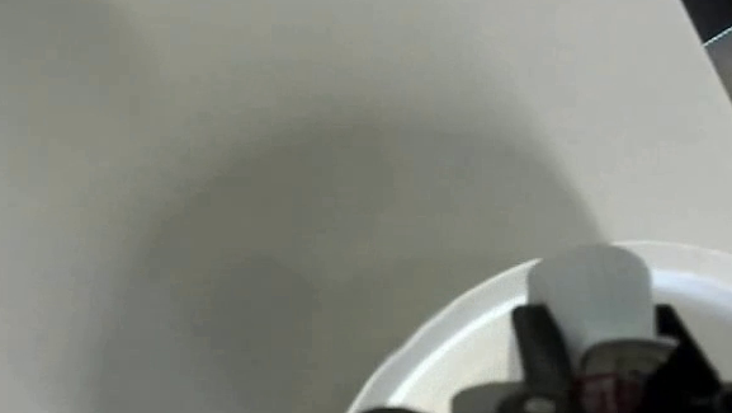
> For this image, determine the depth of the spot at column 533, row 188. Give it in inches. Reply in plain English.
I'd say 10.3 in.
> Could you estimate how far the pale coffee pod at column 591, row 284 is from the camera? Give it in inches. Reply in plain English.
It's about 6.1 in away.
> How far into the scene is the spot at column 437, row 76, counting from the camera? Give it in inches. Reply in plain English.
10.0 in or so.
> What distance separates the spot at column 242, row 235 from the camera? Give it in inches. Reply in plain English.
It's roughly 10.1 in from the lens.
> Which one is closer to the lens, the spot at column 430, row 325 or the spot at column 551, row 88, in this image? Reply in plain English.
I'd say the spot at column 430, row 325.
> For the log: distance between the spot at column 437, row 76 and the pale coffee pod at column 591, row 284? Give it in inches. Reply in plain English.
Around 4.4 in, point to point.
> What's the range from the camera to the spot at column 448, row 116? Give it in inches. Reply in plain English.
The camera is 10.1 in from the spot at column 448, row 116.
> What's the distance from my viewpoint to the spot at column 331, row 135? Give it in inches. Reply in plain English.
Estimated at 10.0 in.
